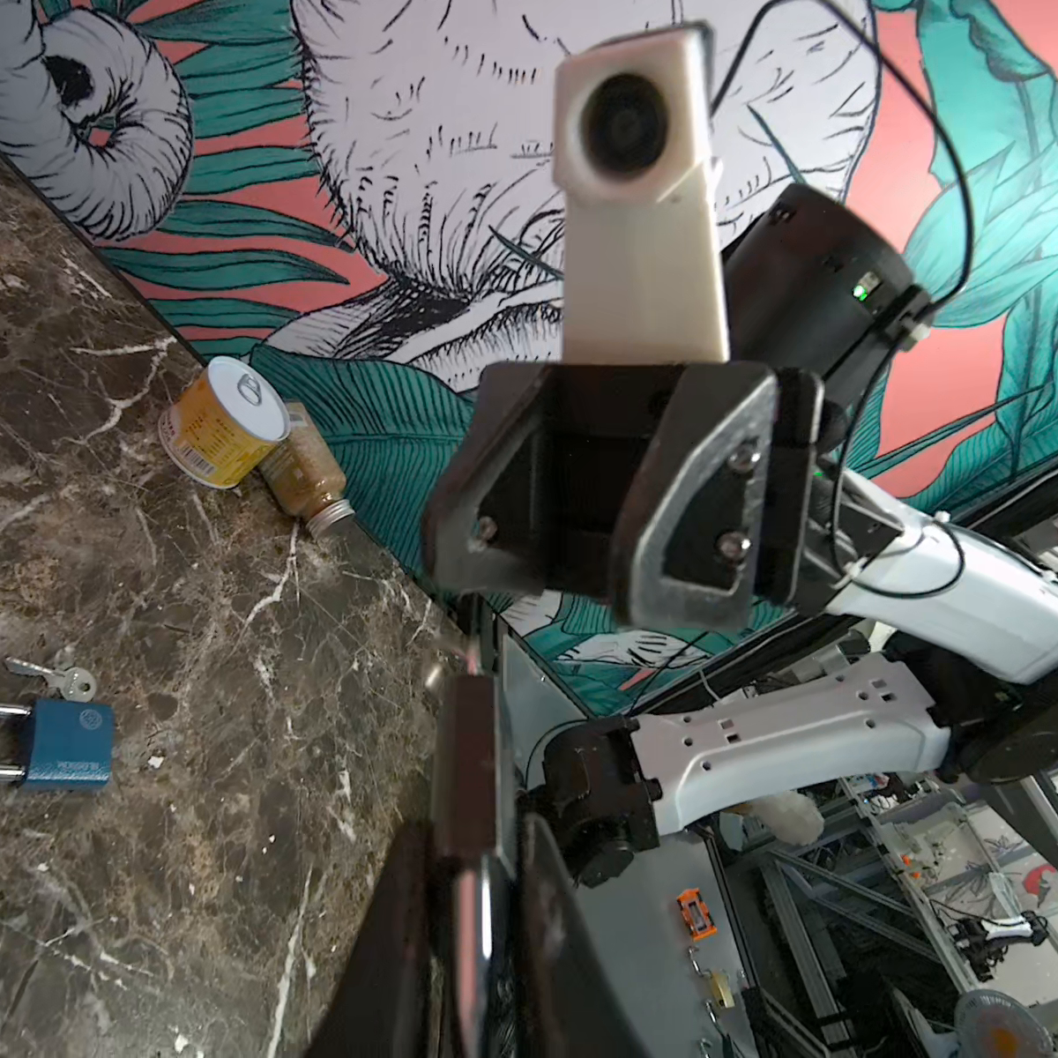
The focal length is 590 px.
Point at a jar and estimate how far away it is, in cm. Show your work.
Position in the image: (304, 477)
Edges: (267, 486), (330, 450)
Span in the image = √((330 − 267)² + (486 − 450)²) = 73 px
Actual span ≈ 6.1 cm
Depth = focal length × actual span / span in the image = 590 × 6.1 / 73 = 49.3 cm
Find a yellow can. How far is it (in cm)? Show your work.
Position in the image: (227, 430)
Edges: (179, 467), (267, 381)
Span in the image = √((267 − 179)² + (467 − 381)²) = 123 px
Actual span ≈ 9.2 cm
Depth = focal length × actual span / span in the image = 590 × 9.2 / 123 = 44.1 cm
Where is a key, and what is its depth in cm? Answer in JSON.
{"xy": [75, 683], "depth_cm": 30.2}
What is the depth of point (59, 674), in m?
0.299
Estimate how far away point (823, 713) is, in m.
0.394
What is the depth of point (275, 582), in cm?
46.5
